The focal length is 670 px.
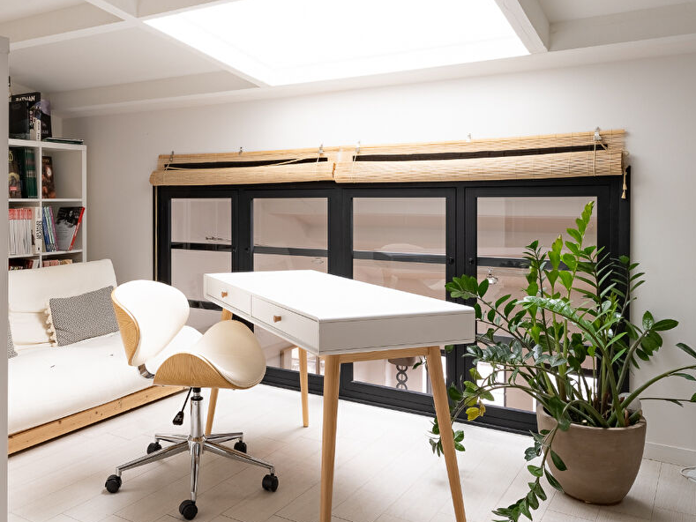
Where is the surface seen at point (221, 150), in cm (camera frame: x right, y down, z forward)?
(-88, -77, 453)

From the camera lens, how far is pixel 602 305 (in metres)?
3.17

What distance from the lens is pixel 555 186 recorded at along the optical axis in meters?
3.68

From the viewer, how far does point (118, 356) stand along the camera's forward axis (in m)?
4.06

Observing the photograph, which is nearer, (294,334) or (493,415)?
(294,334)

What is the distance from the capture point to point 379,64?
3.72 m

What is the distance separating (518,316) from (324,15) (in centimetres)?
168

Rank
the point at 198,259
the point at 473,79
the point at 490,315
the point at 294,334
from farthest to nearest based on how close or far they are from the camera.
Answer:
the point at 198,259
the point at 473,79
the point at 490,315
the point at 294,334

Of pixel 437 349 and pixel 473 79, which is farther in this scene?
pixel 473 79

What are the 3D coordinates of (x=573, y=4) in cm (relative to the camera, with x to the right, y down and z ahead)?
(96, -112, 300)

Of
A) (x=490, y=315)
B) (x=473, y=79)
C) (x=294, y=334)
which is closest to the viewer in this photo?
(x=294, y=334)

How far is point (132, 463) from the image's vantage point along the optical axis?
2883mm

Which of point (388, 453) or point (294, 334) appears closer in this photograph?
point (294, 334)

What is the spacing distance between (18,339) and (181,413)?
4.52 ft

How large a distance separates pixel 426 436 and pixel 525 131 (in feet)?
5.55

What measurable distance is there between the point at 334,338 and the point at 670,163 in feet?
6.80

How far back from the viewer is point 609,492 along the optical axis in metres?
2.99

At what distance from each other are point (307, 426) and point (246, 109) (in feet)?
6.80

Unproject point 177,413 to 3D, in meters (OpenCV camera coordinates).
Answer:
(-0.97, 0.86, 3.77)

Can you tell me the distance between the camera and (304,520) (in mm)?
2709

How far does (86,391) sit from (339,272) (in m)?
1.67

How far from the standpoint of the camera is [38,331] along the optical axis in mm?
4165

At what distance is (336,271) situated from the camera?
4305 millimetres
